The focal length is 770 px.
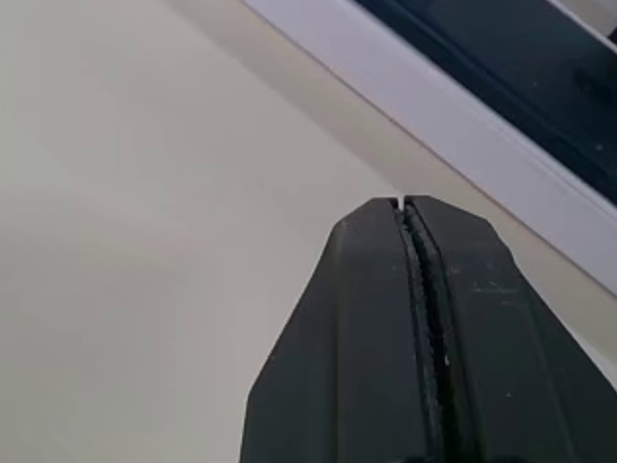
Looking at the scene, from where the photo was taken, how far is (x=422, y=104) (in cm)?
22.4

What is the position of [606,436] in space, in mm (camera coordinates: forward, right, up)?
(63, 24, -17)

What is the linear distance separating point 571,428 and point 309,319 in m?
0.025

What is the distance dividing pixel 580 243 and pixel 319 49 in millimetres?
97

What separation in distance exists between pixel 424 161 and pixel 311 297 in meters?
0.156

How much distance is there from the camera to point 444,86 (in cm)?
21.9

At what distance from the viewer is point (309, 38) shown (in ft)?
0.758

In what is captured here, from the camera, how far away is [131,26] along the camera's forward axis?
0.689 feet

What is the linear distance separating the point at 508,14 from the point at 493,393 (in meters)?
0.205

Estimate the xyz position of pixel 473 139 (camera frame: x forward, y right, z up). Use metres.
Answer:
(0.223, 0.048, 0.027)

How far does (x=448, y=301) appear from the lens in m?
0.071

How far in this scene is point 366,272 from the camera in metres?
0.073

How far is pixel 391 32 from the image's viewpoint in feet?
0.722

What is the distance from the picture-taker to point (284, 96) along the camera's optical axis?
21.9cm

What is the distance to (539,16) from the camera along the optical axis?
0.252m

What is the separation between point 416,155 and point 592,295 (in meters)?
0.065

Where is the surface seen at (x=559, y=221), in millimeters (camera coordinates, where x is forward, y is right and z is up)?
(223, 73, 3)
